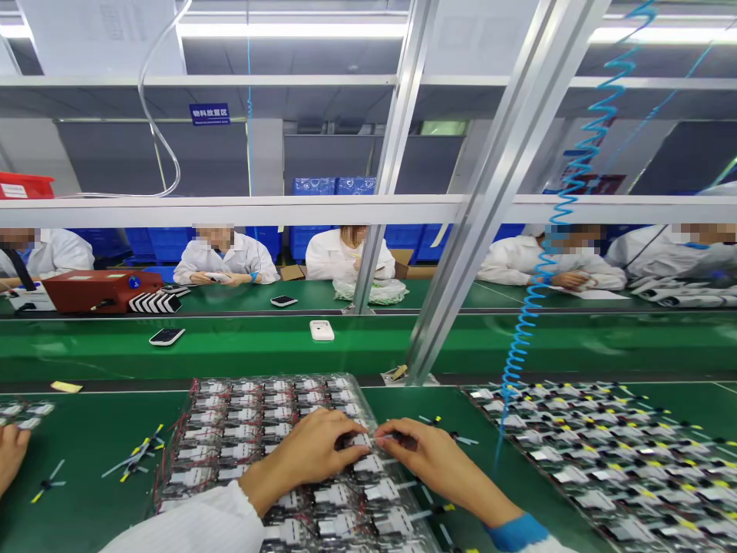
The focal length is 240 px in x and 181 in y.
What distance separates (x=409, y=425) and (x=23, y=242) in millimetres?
1552

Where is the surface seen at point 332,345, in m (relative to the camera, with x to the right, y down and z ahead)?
(-0.141, 0.363, 0.973)

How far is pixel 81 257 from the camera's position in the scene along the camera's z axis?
0.815 m

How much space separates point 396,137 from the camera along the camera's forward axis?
2.043ft

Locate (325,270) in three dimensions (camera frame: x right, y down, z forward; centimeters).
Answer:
(-21.0, -3.8, 121.7)

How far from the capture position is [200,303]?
88.2 cm

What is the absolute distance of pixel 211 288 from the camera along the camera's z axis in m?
0.992

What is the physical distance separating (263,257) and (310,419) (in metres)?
0.918

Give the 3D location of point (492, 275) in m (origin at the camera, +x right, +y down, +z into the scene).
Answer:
(0.577, -0.007, 1.515)

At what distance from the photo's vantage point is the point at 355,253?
1194 mm

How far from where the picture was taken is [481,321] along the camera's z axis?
1845 mm

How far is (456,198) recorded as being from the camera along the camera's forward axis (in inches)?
16.93

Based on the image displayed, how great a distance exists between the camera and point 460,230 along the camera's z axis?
431 millimetres

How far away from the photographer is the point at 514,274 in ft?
4.954
